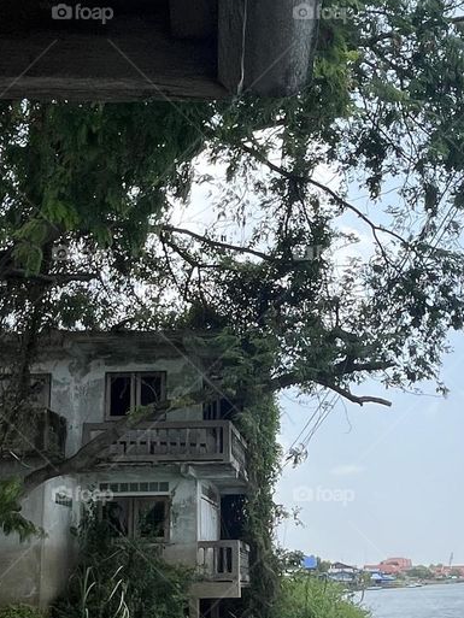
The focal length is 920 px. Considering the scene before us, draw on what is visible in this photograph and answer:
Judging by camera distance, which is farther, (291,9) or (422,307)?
(422,307)

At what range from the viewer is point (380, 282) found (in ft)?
46.4

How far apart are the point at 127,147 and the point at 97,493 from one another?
12976 millimetres

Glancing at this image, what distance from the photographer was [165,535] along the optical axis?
54.8 feet

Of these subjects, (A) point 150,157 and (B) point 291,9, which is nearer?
(B) point 291,9

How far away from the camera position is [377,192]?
13287mm

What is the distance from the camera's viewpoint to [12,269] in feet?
40.7

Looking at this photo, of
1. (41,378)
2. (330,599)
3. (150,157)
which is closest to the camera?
(150,157)

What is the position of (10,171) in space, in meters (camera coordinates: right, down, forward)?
(-1.32, -0.80, 5.76)

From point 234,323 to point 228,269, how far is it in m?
0.98

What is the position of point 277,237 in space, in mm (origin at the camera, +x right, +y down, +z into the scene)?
(739, -1090, 14733)

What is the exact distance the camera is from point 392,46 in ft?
37.1

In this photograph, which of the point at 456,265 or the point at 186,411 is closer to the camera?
the point at 456,265

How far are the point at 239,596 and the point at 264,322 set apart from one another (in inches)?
224

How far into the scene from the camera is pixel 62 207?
469 centimetres

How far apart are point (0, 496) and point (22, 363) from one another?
343 cm

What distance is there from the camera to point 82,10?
220 centimetres

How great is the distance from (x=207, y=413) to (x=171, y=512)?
99.1 inches

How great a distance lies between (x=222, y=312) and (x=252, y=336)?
7.24 feet

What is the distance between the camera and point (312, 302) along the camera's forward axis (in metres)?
14.6

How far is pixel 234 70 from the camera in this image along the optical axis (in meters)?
2.08

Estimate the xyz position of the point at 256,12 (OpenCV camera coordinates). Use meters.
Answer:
(0.05, -0.58, 1.92)

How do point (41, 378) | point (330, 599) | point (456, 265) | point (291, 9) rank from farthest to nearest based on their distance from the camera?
point (330, 599) → point (41, 378) → point (456, 265) → point (291, 9)
